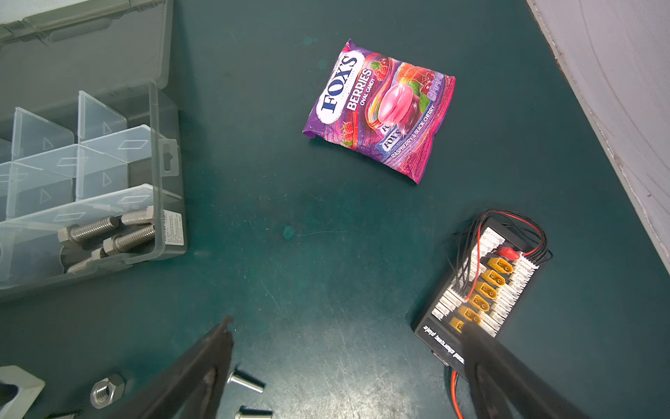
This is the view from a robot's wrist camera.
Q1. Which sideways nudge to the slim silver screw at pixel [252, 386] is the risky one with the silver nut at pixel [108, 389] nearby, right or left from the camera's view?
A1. left

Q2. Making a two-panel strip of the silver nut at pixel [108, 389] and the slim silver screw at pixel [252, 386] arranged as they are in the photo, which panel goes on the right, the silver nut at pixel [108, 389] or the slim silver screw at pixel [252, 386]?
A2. the slim silver screw

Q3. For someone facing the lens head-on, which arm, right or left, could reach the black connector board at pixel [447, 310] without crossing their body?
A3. left

